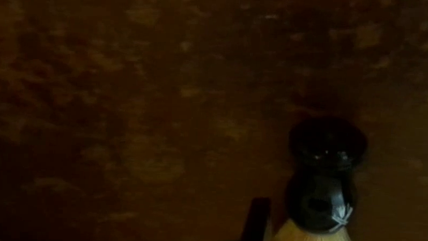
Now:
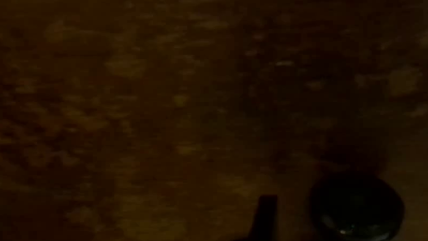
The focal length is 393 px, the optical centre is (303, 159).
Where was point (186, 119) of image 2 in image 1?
[189, 64]
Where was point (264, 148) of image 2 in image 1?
[253, 94]
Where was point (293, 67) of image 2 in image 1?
[278, 20]
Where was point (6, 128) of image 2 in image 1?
[39, 67]
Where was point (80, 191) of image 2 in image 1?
[96, 129]
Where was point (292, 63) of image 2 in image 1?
[278, 17]
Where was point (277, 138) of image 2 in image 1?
[264, 84]
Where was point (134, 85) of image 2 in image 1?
[148, 32]
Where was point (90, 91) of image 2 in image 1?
[111, 36]
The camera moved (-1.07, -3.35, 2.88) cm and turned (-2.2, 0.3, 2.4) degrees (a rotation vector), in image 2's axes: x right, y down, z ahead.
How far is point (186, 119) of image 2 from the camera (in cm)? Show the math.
Same point in image 1: (189, 64)
Lens distortion: small
With the camera's turn undone = (189, 64) rotated by (2.2, -0.3, -2.4) degrees = (181, 53)
Shift in y = 53 - 119 = -66 px
Pixels from centre = 53 - 159 = -106 px
Depth = (focal length * move down - pixels from centre * move ahead) / shift = (393 * (-3.35) - (-106) * 2.88) / (-66) = (-1316.55 - (-305.28)) / (-66) = -1011.27 / (-66) = 15.3 cm
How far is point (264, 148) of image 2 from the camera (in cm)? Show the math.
Same point in image 1: (253, 94)
Lens distortion: small
With the camera's turn undone = (253, 94) rotated by (2.2, -0.3, -2.4) degrees = (248, 81)
Shift in y = 81 - 148 = -67 px
Pixels from centre = 81 - 159 = -78 px
Depth = (focal length * move down - pixels from centre * move ahead) / shift = (393 * (-3.35) - (-78) * 2.88) / (-67) = (-1316.55 - (-224.64)) / (-67) = -1091.91 / (-67) = 16.3 cm
